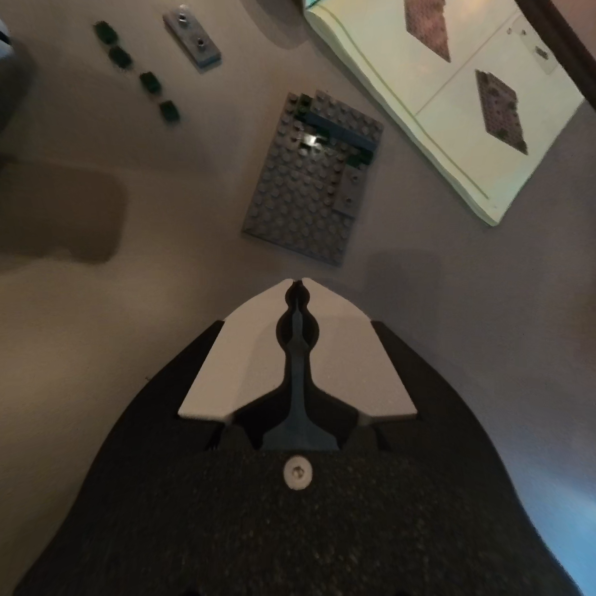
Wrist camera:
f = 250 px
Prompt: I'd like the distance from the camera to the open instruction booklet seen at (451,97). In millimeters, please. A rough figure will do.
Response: 190

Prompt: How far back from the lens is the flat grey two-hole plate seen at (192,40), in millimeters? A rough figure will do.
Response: 147

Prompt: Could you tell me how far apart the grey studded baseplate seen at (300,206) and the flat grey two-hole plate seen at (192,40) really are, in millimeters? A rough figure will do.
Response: 114

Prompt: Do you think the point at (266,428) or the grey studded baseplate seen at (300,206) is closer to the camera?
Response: point at (266,428)

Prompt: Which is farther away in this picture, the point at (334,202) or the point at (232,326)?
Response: point at (334,202)

